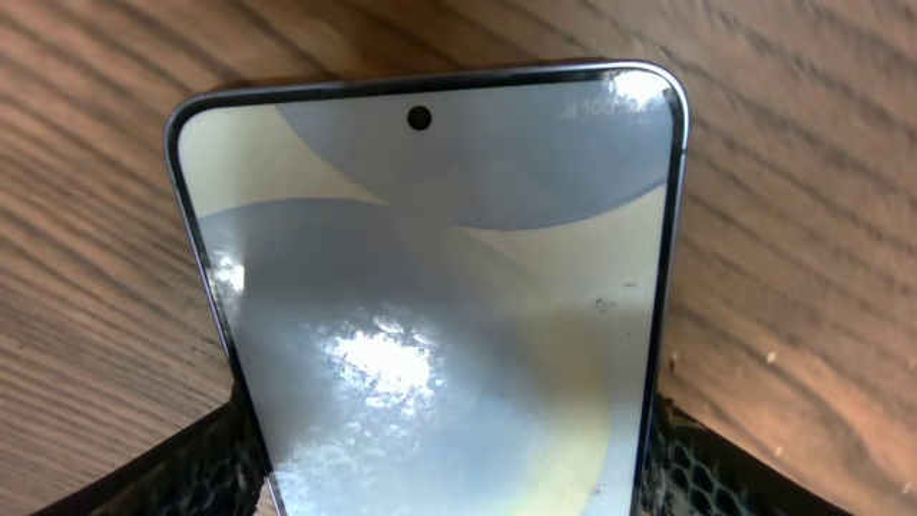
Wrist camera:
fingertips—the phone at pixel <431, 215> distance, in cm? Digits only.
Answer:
4.7
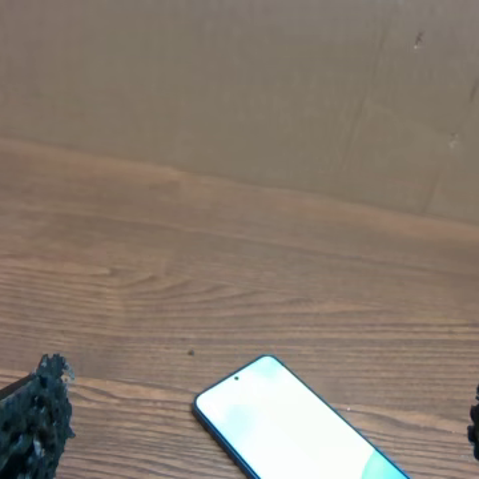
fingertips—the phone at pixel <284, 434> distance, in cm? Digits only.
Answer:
19.9
